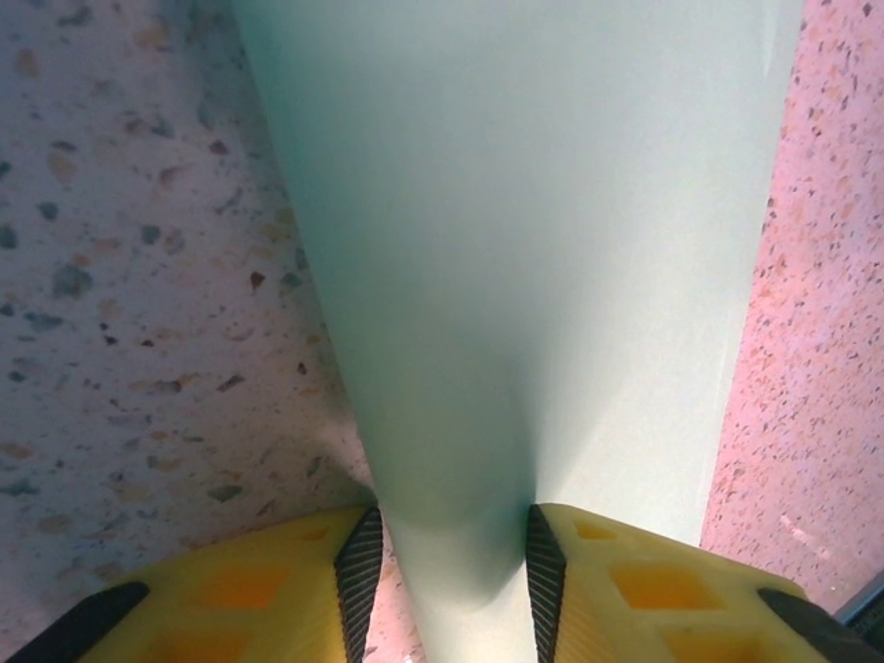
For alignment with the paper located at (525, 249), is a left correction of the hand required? no
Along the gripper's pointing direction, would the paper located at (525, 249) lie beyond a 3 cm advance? no
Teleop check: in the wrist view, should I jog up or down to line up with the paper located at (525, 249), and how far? Offset is 4.7 cm up.
